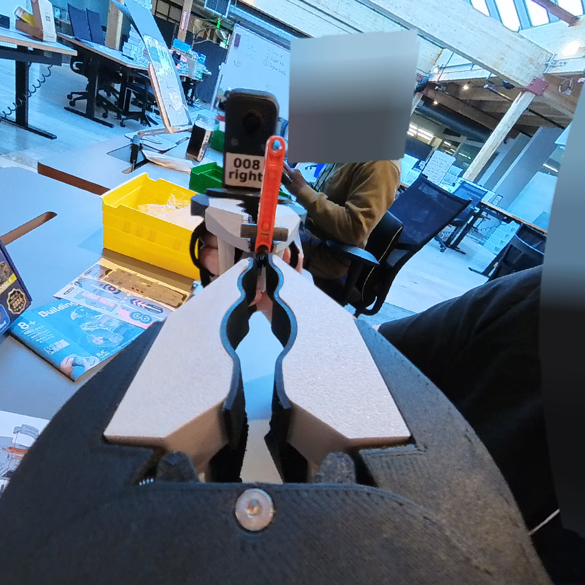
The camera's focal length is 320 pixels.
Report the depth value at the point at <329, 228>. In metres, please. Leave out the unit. 1.234
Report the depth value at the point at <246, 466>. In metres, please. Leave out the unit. 0.360
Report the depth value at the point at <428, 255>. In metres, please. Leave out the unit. 4.785
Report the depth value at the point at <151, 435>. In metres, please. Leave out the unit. 0.063
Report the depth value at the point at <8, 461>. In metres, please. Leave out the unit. 0.259
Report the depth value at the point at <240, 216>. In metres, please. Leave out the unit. 0.177
